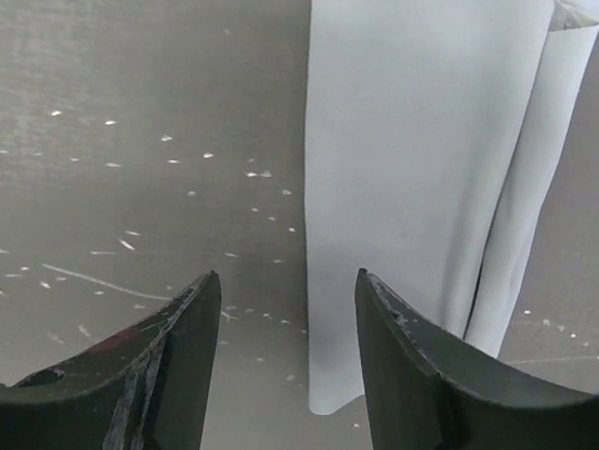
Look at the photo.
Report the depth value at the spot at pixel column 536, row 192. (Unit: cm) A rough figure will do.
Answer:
17 centimetres.
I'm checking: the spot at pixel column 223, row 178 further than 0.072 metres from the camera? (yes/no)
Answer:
Yes.
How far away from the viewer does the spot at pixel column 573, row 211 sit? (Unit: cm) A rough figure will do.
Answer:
18 centimetres.
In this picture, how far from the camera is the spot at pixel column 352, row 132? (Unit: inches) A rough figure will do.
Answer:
6 inches.
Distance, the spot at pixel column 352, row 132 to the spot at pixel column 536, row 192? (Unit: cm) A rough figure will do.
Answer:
7 centimetres.
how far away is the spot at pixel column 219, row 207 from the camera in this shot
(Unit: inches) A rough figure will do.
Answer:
6 inches.
